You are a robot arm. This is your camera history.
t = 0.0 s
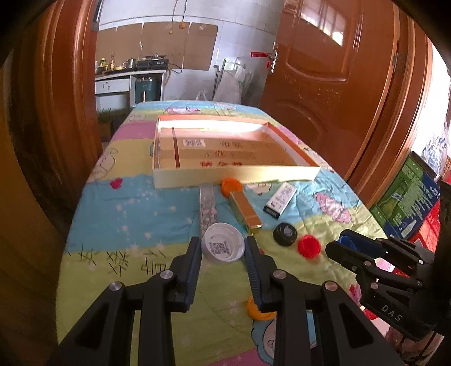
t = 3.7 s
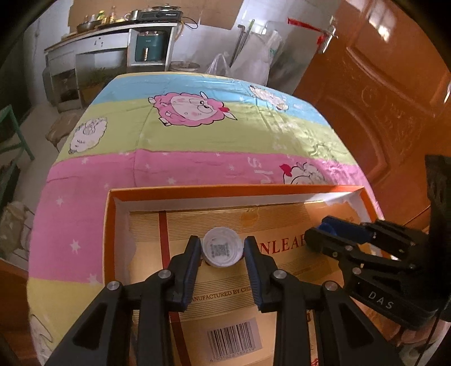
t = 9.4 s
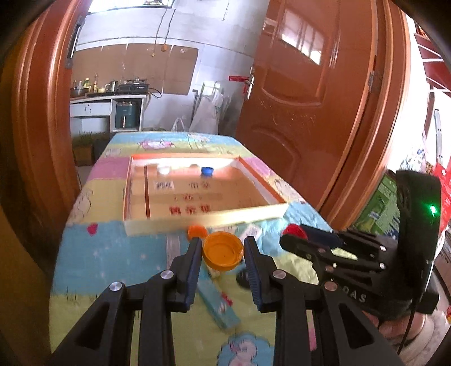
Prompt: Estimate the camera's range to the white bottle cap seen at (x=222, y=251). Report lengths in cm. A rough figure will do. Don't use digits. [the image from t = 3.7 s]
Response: Twelve centimetres

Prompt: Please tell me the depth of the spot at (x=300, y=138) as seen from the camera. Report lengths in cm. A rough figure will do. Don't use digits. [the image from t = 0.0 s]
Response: Eighty-one centimetres

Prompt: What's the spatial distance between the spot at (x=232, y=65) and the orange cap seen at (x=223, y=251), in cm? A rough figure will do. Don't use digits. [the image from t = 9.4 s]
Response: Two hundred forty-seven centimetres

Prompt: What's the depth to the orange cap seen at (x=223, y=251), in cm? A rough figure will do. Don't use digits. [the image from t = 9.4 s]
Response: Twelve centimetres

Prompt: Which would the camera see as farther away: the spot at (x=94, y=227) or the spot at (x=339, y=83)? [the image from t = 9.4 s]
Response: The spot at (x=339, y=83)

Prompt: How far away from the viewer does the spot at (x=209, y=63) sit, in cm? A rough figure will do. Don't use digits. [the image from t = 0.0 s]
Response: One hundred sixty-six centimetres

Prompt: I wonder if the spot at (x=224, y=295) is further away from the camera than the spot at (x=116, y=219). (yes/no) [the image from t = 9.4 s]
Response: No

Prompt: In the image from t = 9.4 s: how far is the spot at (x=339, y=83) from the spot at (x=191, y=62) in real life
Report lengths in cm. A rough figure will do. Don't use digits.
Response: One hundred eighty-eight centimetres

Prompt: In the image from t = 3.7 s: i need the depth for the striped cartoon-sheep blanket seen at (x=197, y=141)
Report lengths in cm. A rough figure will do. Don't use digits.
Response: Nineteen centimetres

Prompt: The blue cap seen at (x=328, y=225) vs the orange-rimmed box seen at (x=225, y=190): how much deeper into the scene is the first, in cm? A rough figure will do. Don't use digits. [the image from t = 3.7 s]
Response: Two centimetres

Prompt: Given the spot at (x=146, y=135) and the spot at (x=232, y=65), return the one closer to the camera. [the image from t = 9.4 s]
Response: The spot at (x=146, y=135)

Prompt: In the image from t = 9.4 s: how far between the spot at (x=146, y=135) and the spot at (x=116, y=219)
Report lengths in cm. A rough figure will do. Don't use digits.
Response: Forty-seven centimetres

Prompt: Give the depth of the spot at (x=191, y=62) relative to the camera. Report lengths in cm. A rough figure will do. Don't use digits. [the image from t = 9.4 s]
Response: One hundred sixty-three centimetres

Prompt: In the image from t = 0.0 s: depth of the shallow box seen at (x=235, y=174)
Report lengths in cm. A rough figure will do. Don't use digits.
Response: Twenty-five centimetres

